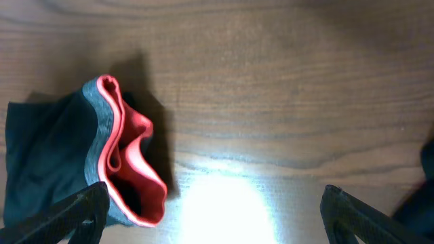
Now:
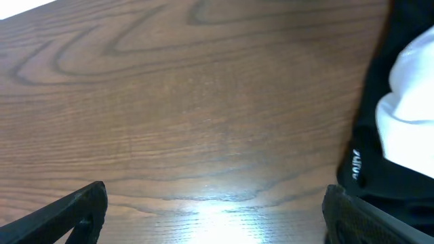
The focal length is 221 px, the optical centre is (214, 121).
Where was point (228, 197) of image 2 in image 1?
[286, 163]
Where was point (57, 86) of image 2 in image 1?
[95, 18]
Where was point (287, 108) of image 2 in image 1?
[375, 71]
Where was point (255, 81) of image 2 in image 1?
[342, 36]
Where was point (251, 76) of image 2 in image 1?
[338, 30]
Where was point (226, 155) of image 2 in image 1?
[290, 118]
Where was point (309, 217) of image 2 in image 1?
[376, 194]
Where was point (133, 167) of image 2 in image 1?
[179, 120]
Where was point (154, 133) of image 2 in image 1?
[208, 84]
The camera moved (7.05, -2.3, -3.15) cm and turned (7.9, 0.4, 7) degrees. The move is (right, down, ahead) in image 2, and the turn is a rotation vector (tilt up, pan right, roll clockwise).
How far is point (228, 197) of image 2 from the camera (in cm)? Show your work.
Match in image 1: (286, 163)
Lens distortion: small
With the camera's turn undone = (286, 163) rotated by (-7.9, -0.4, -7) degrees = (293, 186)
Shift in x = 293 - 228 = 65 px
Pixels from centre = 293 - 214 = 79 px
Depth = (focal length * move right - pixels from centre * move ahead) / shift = (221 * 7.05 - 79 * (-3.15)) / 65 = (1558.05 - (-248.85)) / 65 = 1806.9 / 65 = 27.8 cm
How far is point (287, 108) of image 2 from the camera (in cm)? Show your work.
Match in image 1: (375, 71)
Lens distortion: small
With the camera's turn undone = (375, 71) rotated by (-7.9, -0.4, -7) degrees = (363, 84)
Shift in x = 363 - 287 = 76 px
Pixels from centre = 363 - 214 = 149 px
Depth = (focal length * move right - pixels from centre * move ahead) / shift = (221 * 7.05 - 149 * (-3.15)) / 76 = (1558.05 - (-469.35)) / 76 = 2027.4 / 76 = 26.7 cm
